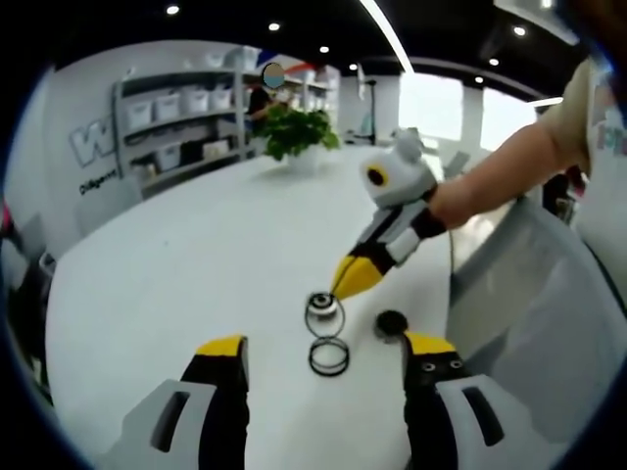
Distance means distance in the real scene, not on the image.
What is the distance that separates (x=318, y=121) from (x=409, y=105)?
4.451m

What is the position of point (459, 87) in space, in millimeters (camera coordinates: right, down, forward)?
(3123, -3461, 2928)

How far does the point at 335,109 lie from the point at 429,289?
4.521 m

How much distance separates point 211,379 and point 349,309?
22.5 centimetres

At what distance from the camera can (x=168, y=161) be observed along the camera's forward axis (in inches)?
64.14

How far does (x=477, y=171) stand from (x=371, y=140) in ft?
6.480

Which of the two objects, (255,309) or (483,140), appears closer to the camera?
(255,309)

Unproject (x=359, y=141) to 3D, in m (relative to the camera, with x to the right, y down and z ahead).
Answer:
(0.415, -1.093, 2.075)

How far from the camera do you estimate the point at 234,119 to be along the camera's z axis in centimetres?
232.0

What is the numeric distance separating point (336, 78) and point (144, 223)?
15.117ft

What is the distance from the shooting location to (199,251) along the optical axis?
0.387m

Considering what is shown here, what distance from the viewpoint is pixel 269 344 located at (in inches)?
8.80

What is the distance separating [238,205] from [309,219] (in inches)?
9.71

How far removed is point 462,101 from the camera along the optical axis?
3059 millimetres

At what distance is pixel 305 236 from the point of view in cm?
42.9

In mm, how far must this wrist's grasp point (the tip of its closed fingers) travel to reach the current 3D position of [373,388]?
124

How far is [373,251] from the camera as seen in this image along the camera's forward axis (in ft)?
0.653

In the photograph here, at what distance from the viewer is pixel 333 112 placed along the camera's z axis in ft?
12.294

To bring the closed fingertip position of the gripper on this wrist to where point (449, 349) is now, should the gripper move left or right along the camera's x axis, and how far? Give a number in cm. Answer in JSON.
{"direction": "right", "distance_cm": 6.0}

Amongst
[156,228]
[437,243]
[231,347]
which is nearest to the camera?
[231,347]

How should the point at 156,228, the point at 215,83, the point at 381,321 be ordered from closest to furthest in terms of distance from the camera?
the point at 381,321
the point at 156,228
the point at 215,83

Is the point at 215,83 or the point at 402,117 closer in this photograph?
the point at 215,83

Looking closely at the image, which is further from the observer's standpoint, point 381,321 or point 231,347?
point 381,321

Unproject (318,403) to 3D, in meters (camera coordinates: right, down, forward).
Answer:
(-0.002, 0.162, 0.163)

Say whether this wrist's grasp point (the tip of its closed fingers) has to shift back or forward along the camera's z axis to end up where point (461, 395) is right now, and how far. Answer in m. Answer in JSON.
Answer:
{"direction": "back", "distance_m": 0.071}

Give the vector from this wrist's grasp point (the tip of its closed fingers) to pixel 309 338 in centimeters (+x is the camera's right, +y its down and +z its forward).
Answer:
(-1.8, 5.8, 11.7)

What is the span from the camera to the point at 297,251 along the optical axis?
0.387 m
